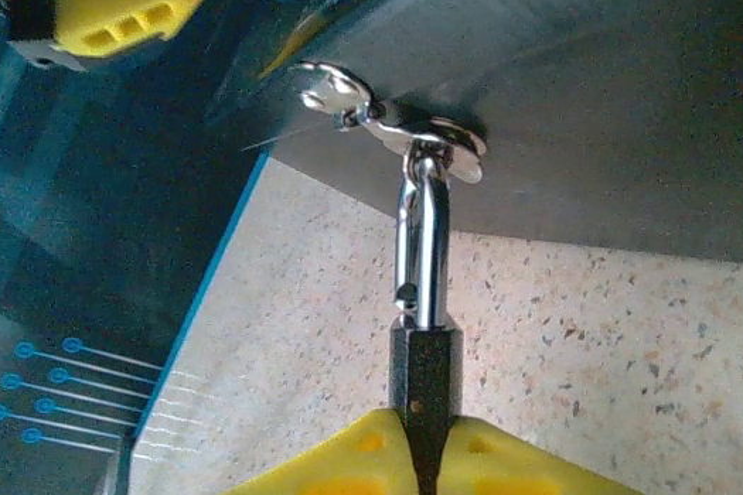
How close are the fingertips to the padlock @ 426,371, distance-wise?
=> 1.6 centimetres
